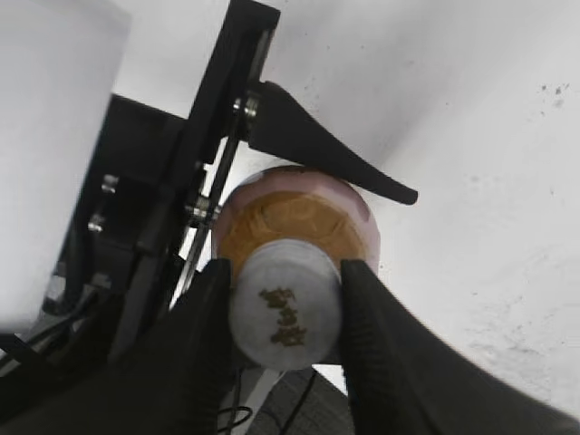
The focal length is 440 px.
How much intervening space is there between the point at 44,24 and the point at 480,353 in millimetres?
345

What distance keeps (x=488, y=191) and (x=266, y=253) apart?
249 mm

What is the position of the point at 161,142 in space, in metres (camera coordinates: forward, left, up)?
(0.137, 0.040, 0.018)

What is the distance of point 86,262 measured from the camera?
0.138m

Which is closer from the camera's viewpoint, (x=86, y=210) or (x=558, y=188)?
(x=86, y=210)

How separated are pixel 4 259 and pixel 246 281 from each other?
0.159 ft

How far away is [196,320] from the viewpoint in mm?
86

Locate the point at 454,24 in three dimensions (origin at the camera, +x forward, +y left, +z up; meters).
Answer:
(0.295, -0.107, 0.115)

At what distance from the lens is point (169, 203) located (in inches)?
5.06

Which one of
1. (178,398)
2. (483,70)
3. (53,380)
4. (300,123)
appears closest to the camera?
(178,398)

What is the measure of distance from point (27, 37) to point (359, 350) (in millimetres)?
84

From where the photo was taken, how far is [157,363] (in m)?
0.073

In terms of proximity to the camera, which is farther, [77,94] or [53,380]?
[53,380]

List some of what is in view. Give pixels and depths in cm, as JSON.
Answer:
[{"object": "light-grey cap", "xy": [283, 305], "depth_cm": 10.4}]

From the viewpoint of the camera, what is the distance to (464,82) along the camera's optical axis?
0.300 meters

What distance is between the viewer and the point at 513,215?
31.3cm

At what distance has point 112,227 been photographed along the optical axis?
0.412 feet

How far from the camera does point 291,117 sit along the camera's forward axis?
0.151 metres
